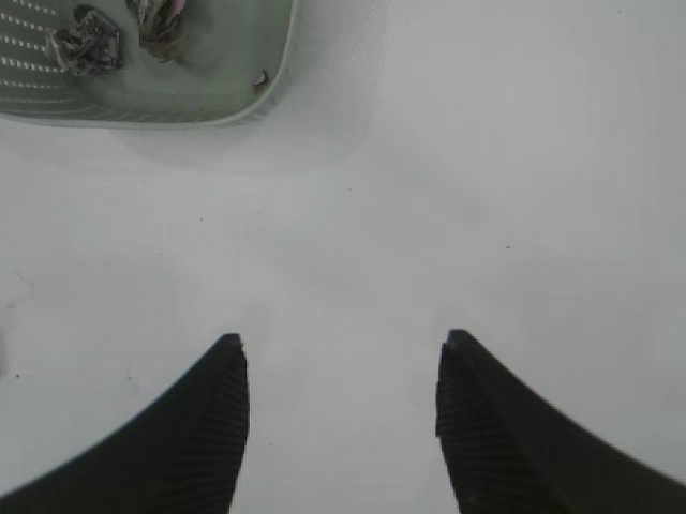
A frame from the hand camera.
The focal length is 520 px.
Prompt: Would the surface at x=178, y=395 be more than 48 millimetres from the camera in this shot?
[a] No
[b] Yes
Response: [b] Yes

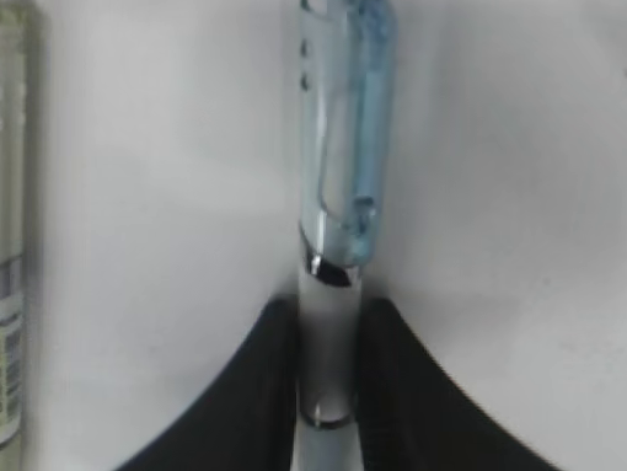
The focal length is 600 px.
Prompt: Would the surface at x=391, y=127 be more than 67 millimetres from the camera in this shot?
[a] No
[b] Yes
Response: [b] Yes

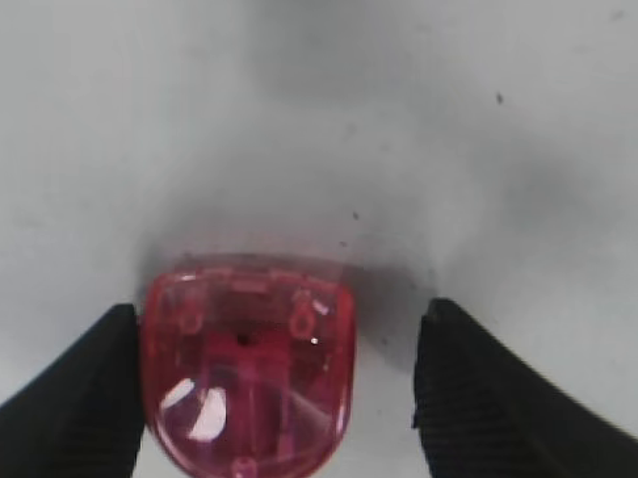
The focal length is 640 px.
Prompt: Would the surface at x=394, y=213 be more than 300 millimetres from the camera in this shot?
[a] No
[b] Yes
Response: [a] No

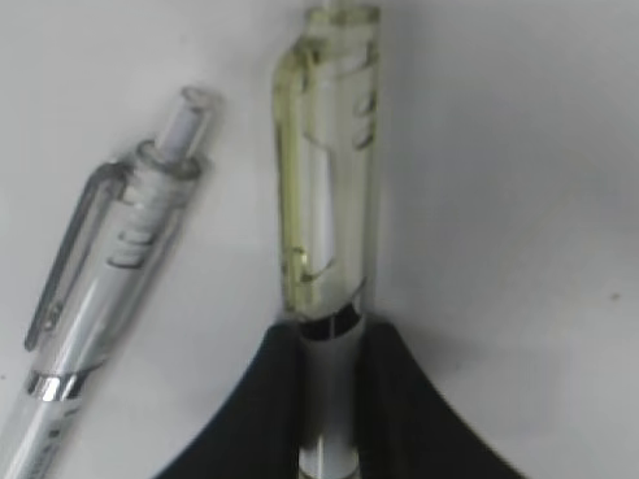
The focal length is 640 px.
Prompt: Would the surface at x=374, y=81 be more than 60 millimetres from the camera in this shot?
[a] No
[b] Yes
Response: [b] Yes

